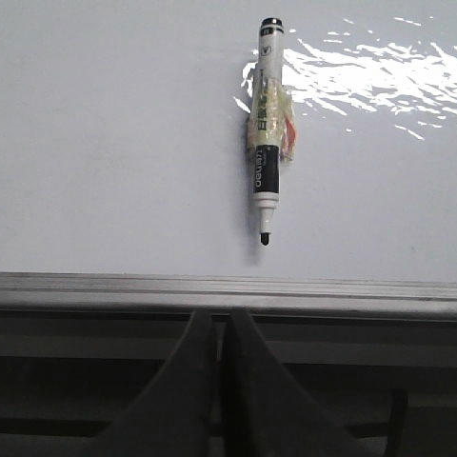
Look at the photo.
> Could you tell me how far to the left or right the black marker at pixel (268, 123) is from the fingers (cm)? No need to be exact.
It's 3 centimetres right.
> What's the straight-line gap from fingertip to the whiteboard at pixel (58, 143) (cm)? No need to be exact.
The whiteboard at pixel (58, 143) is 22 centimetres away.
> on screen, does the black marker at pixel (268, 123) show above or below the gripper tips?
In the photo, the black marker at pixel (268, 123) is above the gripper tips.
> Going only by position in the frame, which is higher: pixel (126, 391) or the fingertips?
In the frame, the fingertips appear higher than pixel (126, 391).
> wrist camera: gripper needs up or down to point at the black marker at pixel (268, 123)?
Go up.
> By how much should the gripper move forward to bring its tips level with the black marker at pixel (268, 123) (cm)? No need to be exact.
About 18 centimetres along the axis.
